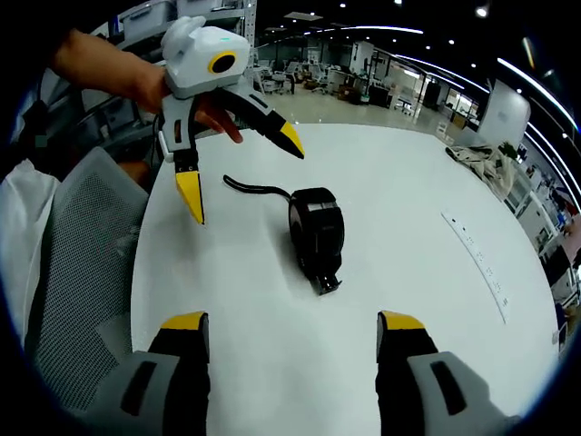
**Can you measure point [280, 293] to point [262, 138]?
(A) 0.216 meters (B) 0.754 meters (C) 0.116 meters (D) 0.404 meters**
D

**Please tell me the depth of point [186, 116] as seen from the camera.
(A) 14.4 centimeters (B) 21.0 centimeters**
A

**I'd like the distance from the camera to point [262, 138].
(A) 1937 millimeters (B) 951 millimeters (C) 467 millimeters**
C

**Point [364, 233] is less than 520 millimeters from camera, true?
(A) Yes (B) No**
A

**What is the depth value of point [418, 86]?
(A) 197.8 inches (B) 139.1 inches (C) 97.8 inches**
B

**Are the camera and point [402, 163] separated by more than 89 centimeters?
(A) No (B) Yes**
A

